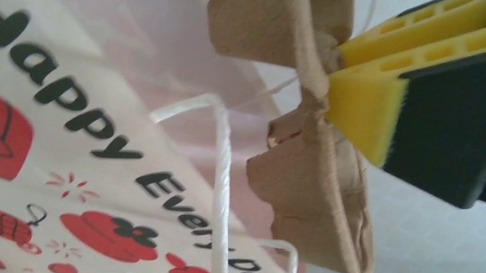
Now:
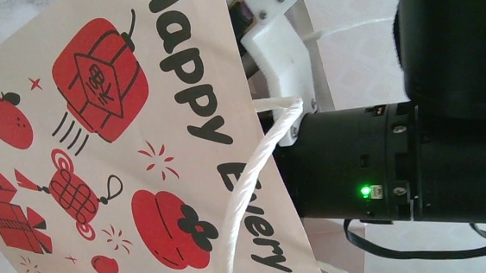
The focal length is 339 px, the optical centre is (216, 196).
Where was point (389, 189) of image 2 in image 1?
moved
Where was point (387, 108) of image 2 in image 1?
moved
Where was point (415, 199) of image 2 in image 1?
moved
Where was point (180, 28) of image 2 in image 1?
moved
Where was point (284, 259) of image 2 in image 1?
hidden
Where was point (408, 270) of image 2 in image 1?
[383, 247]
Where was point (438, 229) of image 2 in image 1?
[407, 204]
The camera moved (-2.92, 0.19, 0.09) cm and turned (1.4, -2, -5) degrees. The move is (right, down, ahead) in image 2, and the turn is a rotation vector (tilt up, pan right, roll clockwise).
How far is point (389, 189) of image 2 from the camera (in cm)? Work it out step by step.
Same point in image 1: it moved, so can't triangulate
Estimated depth ≈ 14.5 cm
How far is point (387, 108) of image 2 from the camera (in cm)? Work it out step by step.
Same point in image 1: it moved, so can't triangulate
Estimated depth ≈ 14.9 cm
